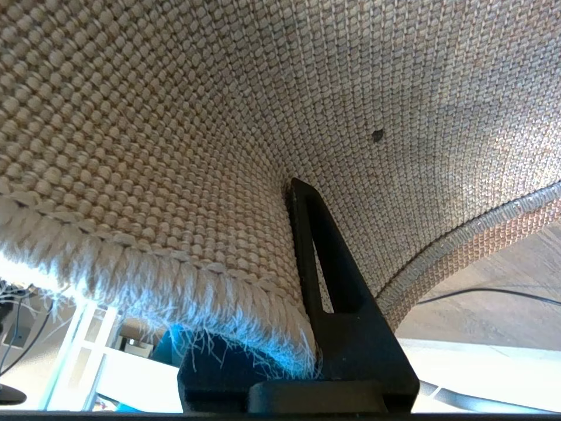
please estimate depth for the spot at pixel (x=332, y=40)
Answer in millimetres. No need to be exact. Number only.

105

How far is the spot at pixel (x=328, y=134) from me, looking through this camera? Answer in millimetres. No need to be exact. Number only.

124

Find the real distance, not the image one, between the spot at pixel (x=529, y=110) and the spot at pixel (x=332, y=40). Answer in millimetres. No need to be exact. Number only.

80

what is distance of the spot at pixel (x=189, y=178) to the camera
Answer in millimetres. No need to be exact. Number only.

84

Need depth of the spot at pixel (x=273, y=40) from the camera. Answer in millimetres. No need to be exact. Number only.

100

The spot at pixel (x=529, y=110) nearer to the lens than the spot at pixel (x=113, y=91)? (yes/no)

No.

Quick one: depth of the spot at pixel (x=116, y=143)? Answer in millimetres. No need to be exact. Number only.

72

